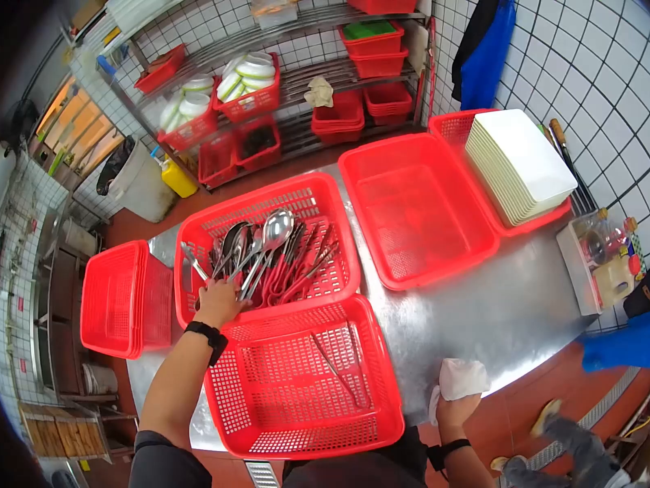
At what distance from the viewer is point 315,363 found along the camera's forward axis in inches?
22.65

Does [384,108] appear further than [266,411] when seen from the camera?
Yes

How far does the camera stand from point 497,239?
1.593 ft

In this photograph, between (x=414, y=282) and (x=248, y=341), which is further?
(x=248, y=341)

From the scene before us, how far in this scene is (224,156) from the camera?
203.6 centimetres

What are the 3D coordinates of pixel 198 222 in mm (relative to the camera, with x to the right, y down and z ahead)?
(-356, -60, 636)

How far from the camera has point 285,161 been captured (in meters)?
1.87

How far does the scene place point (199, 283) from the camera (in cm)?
61.4

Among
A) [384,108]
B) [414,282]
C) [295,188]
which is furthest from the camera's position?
[384,108]

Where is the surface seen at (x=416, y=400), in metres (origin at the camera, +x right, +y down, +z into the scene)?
(0.218, 0.388, 0.500)

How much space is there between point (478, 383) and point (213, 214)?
77.7cm

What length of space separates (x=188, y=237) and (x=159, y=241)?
268mm

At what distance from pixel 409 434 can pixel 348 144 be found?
1.96 meters

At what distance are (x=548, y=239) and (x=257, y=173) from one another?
1.93 meters

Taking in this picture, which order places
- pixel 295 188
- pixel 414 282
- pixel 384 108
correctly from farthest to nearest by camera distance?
1. pixel 384 108
2. pixel 295 188
3. pixel 414 282

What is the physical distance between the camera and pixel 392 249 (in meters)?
0.65

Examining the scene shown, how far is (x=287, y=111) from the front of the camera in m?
1.83

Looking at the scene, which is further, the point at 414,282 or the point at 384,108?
the point at 384,108

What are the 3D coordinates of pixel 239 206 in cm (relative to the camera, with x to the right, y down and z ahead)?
(-22.7, -9.8, 62.6)

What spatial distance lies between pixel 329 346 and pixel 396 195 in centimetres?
46.1

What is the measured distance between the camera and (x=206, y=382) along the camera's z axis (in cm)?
48.2

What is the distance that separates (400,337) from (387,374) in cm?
15.1

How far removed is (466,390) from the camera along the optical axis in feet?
1.33
